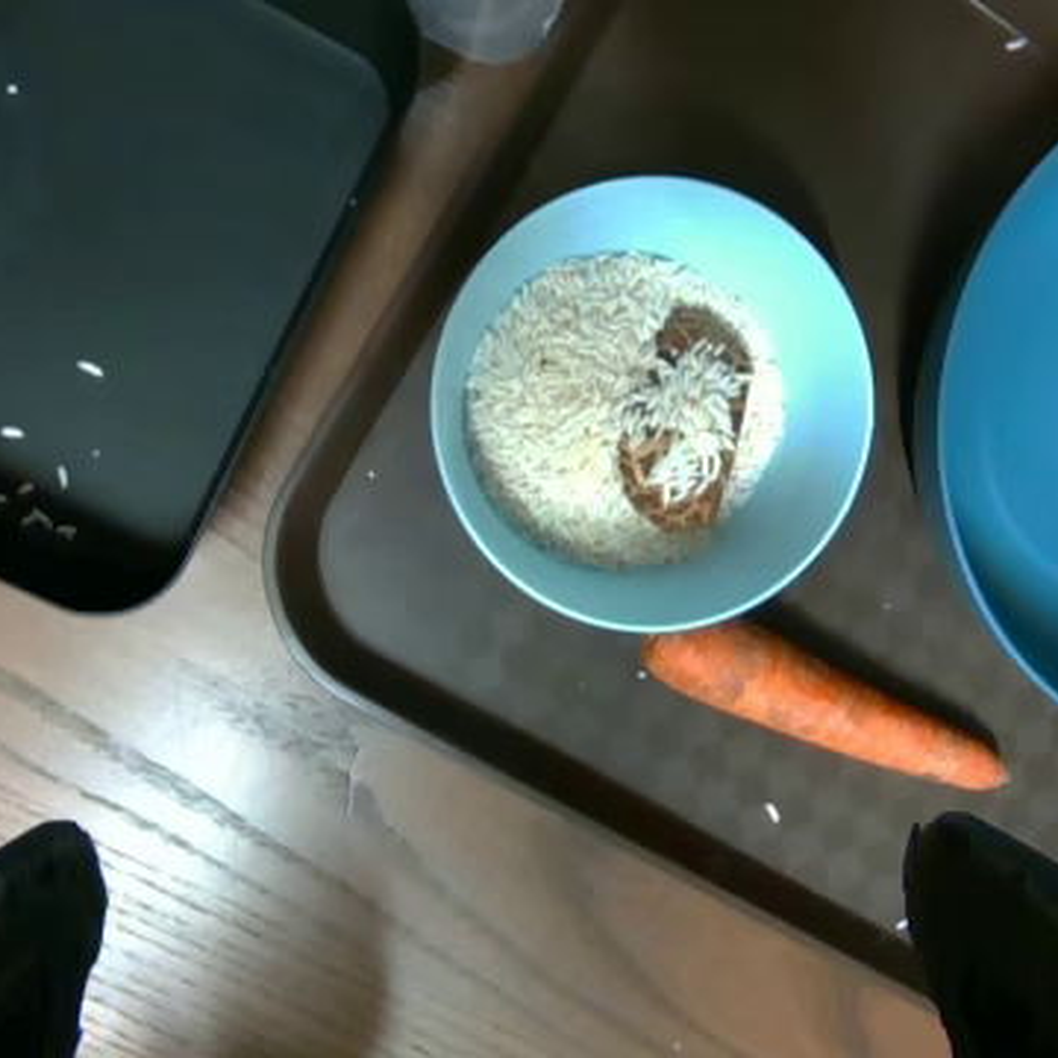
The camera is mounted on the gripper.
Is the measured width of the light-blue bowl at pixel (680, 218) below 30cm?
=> yes
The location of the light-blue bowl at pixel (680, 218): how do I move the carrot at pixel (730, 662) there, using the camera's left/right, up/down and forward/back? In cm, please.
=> 1.7cm to the left / 12.6cm up / 1.3cm back
